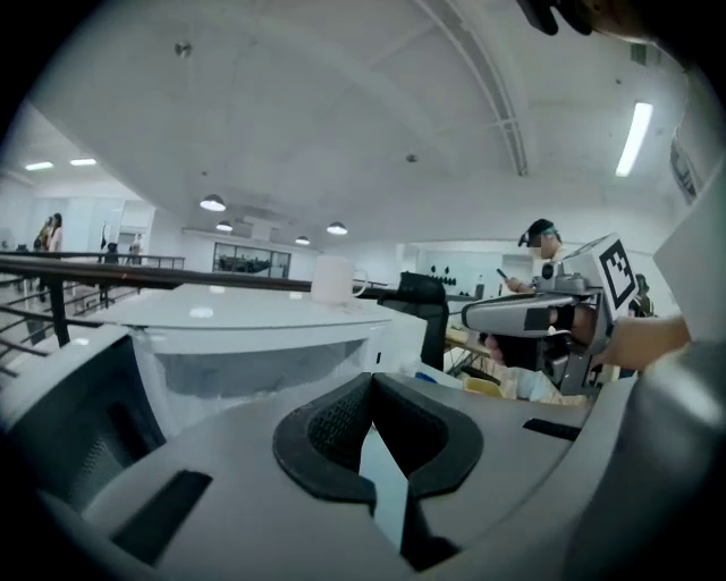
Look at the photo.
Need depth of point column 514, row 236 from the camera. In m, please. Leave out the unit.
2.23
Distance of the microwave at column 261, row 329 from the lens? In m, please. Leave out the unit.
0.16
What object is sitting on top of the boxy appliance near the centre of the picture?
A mug
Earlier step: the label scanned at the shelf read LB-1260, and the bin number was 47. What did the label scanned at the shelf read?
The label scanned at the shelf read LB-1260.
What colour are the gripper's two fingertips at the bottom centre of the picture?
The gripper's fingertips are black.
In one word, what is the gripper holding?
Nothing
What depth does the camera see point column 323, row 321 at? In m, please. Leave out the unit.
0.22
